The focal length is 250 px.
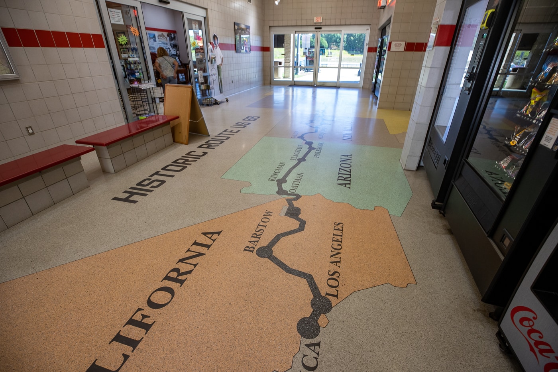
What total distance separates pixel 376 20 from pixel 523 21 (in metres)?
9.80

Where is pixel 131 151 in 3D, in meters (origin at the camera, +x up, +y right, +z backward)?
(0.49, -2.10, -3.56)

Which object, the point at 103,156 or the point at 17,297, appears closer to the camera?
the point at 17,297

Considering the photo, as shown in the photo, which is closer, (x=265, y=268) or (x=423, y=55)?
(x=265, y=268)

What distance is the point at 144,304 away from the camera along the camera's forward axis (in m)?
1.61

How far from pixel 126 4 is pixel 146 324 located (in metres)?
5.77

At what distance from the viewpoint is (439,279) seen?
1815 mm

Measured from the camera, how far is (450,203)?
232 cm

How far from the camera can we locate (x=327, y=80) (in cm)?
1159

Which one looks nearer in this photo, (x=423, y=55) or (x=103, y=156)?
(x=103, y=156)

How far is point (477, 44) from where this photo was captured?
218 cm

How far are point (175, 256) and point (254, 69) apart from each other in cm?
1031

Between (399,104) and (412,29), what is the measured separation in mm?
1848

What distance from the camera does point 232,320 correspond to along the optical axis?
1517 mm

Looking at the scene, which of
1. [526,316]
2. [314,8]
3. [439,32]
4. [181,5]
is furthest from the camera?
[314,8]

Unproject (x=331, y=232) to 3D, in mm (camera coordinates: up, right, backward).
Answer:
(-419, 478, -2262)

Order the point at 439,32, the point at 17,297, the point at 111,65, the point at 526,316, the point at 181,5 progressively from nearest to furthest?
1. the point at 526,316
2. the point at 17,297
3. the point at 439,32
4. the point at 111,65
5. the point at 181,5

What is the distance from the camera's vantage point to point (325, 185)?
3059 mm

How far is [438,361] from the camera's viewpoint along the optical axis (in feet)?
4.35

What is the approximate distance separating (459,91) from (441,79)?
0.86ft

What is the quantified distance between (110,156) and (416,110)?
4057 mm

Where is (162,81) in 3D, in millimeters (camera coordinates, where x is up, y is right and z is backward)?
(3115, -3503, -7480)

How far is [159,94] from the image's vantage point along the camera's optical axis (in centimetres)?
429
